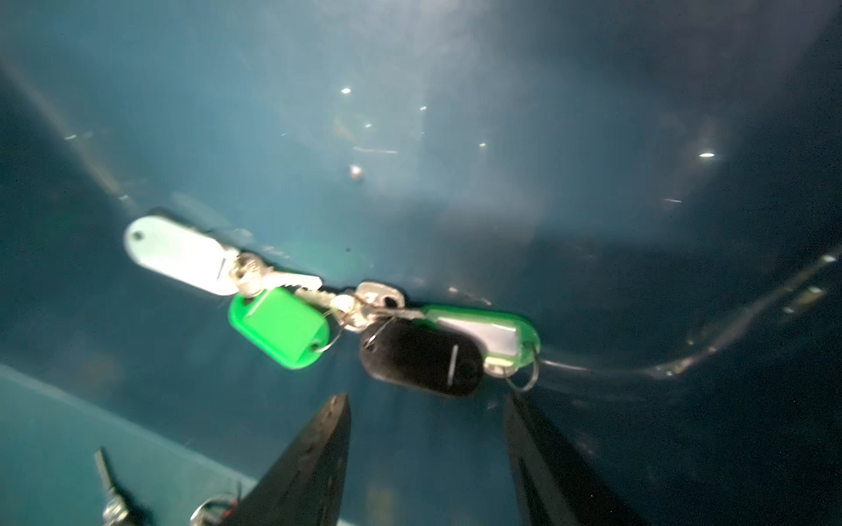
Prompt: how far away is the white tag at (165, 247) from the camera in this shot
I need it in cm.
Response: ~13.7 centimeters

Prompt: Which horizontal and vertical shift centers the end effector on the white tag at (165, 247), in cm?
Response: 12.4 centimeters to the left / 2.9 centimeters up

